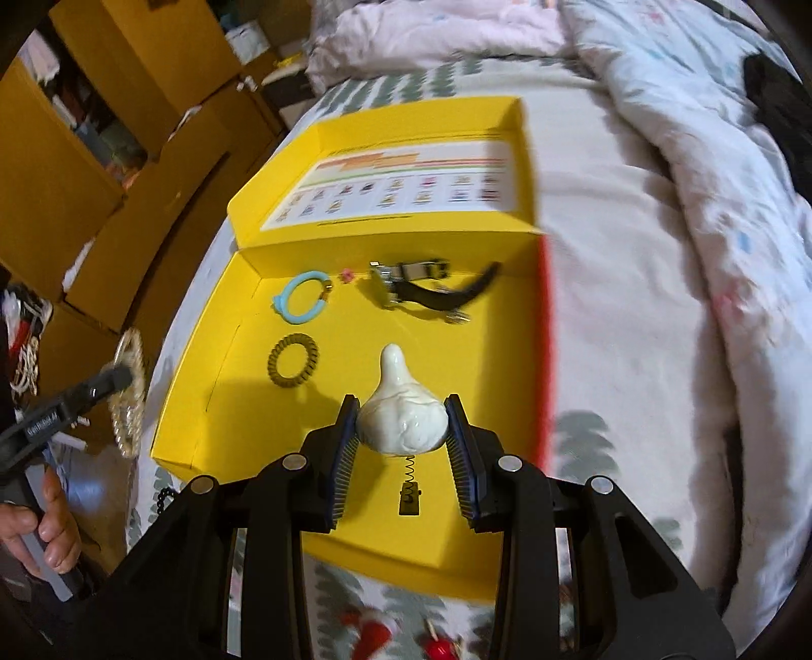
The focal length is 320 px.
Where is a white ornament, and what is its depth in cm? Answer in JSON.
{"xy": [400, 421], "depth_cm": 9.8}
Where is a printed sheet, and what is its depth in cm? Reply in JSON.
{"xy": [406, 187], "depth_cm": 30.2}
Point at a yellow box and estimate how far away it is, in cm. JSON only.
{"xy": [354, 355], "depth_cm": 26.8}
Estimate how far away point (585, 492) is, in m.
0.064
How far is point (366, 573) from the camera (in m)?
0.138
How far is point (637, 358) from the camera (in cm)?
20.2
